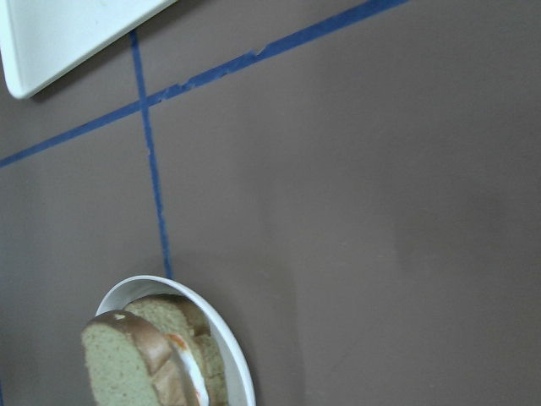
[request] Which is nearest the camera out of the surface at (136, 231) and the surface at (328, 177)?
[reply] The surface at (328, 177).
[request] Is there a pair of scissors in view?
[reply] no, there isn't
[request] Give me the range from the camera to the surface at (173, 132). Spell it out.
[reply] Thirty-five centimetres.
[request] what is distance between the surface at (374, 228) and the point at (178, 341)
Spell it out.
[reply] Seventeen centimetres.
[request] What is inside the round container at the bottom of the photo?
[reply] slices of bread
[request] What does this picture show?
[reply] A grey surface with crossing blue lines, a white bowl holding bread at the lower left, and part of a white tray at the top left.
